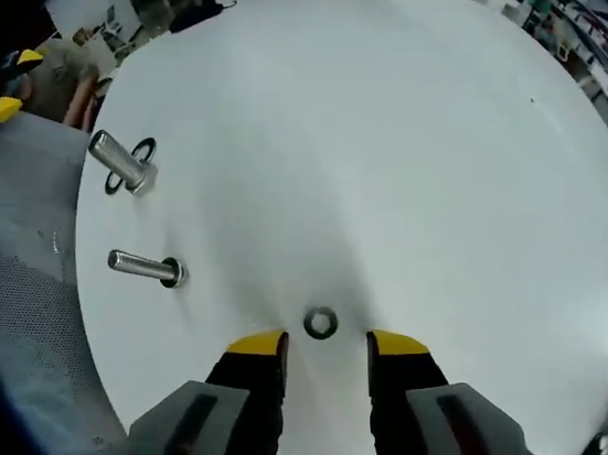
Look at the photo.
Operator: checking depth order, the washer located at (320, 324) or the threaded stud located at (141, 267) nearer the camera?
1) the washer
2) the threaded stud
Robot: 2) the threaded stud
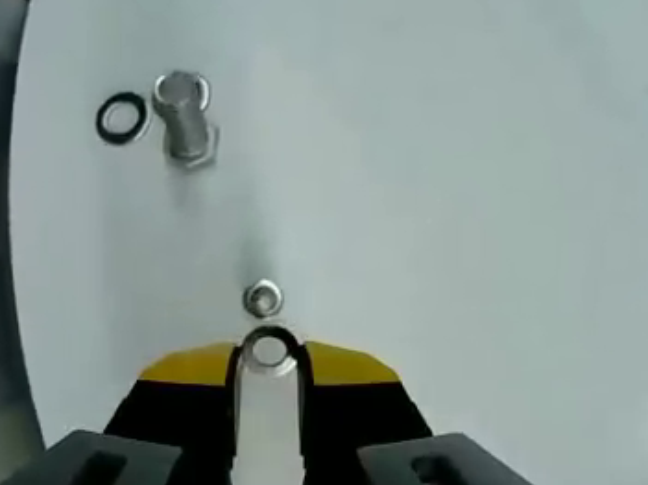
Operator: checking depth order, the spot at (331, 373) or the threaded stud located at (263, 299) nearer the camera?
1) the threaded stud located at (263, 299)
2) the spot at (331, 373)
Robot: 2) the spot at (331, 373)
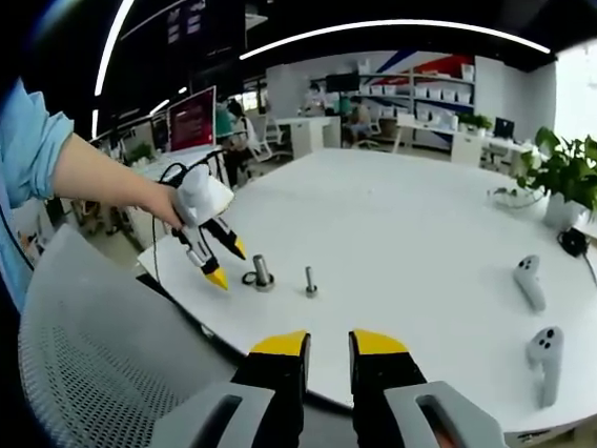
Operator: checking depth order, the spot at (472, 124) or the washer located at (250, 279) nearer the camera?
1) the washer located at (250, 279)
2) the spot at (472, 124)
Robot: 1) the washer located at (250, 279)
